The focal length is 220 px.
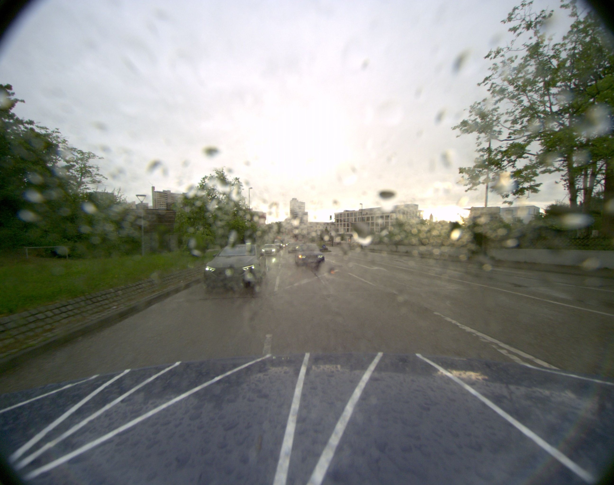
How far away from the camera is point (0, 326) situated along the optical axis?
332 cm

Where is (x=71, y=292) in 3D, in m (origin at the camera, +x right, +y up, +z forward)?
(-5.25, -1.04, 4.78)

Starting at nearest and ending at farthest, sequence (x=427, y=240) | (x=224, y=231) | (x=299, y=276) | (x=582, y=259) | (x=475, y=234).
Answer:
(x=299, y=276), (x=582, y=259), (x=475, y=234), (x=427, y=240), (x=224, y=231)

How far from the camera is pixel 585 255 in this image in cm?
1118

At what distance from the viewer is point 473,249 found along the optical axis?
17.7m

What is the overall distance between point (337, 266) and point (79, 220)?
73.9 feet

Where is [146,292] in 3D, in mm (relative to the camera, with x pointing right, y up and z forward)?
(-4776, -1406, 6357)

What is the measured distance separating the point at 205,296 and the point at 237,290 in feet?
3.31

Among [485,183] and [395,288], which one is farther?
[485,183]

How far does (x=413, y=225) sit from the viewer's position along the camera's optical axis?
73078 mm

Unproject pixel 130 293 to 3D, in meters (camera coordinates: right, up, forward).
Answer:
(-4.82, -1.32, 5.86)

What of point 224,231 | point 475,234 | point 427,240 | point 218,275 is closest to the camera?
point 218,275

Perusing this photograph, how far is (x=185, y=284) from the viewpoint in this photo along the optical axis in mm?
8240

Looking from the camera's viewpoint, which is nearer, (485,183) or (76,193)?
(485,183)

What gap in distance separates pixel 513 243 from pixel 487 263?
2.47 meters

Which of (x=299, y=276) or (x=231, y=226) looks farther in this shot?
(x=231, y=226)

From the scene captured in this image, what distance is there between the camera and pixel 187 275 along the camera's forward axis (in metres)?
9.23

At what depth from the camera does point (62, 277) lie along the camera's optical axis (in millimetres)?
5959

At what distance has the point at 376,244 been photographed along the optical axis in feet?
131

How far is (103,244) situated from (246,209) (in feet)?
75.6

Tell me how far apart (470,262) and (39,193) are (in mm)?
28344

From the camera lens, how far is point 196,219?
37.8 meters

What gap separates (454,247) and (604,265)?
9784mm
